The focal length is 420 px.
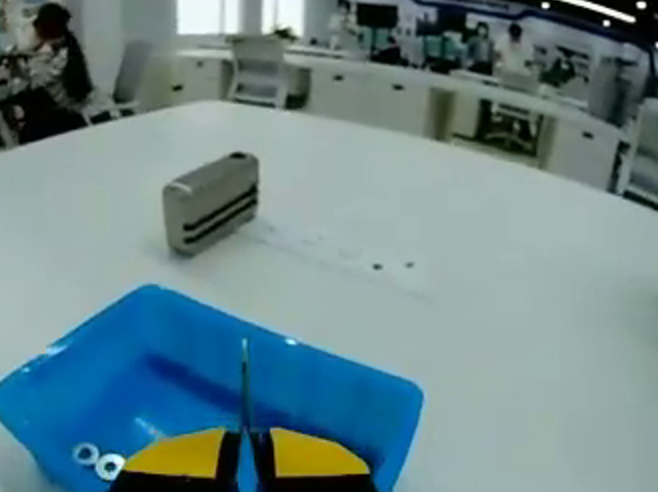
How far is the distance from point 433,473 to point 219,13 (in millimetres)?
6079

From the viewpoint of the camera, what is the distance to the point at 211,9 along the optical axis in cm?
492.6

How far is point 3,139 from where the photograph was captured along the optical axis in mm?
1703

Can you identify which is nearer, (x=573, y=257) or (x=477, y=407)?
(x=477, y=407)

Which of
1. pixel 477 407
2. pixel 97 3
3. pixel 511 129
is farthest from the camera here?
pixel 511 129

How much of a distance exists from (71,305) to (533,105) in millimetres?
2651

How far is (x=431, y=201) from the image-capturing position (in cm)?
55.2

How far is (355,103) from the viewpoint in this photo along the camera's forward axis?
256.6 centimetres

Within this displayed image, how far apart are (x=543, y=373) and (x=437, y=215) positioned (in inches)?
10.62

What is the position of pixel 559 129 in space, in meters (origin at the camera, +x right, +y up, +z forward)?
(1.360, 0.637, 2.125)

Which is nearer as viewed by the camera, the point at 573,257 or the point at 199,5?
the point at 573,257

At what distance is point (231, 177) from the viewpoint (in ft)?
1.251

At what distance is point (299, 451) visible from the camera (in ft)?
0.311

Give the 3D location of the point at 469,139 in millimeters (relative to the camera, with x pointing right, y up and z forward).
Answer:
(1526, 1101, 4252)

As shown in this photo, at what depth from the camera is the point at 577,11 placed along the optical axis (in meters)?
4.273

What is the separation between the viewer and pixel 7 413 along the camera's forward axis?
135 mm

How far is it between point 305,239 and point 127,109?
6.510ft
